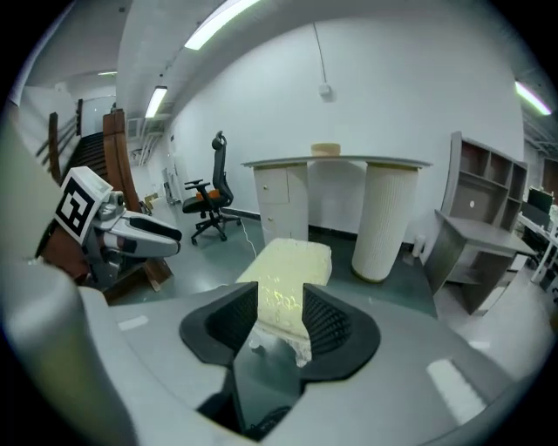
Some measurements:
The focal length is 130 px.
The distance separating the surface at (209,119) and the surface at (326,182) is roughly 2.01 meters.
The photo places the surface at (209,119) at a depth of 1.60 meters.
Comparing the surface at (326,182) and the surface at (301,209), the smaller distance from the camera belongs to the surface at (301,209).
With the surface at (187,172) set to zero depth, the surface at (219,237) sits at -1.13 meters.
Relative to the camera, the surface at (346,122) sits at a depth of 0.84 meters.
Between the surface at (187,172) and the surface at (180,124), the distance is 1.15 meters.
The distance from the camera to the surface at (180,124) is 2.09 meters.
